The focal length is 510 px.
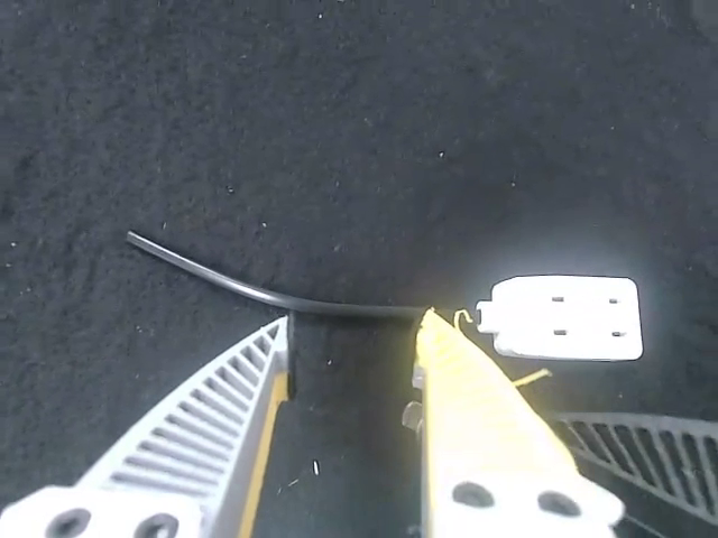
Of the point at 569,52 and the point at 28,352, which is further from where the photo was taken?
the point at 569,52

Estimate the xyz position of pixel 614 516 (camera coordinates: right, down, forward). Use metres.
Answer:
(0.037, 0.035, 0.071)

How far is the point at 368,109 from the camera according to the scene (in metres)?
0.212

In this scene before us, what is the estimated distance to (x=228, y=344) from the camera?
0.178 metres

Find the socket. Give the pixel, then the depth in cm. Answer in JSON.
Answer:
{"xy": [561, 318], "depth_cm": 17.8}

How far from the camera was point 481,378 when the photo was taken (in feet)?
0.331

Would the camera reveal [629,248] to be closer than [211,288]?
No

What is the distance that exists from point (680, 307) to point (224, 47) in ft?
0.697

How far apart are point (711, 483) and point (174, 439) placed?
3.96 inches

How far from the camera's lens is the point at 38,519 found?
2.64 inches

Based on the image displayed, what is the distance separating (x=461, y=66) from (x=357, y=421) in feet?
0.511

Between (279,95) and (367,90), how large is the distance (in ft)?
0.120

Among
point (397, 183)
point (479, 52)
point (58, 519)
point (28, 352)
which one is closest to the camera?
point (58, 519)

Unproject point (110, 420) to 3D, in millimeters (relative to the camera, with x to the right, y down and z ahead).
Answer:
(-76, 51, 166)

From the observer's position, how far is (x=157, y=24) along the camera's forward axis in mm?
208

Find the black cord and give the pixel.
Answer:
(224, 280)

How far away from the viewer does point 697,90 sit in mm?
239

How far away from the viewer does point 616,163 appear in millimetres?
221

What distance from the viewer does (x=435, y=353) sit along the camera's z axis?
10.9cm
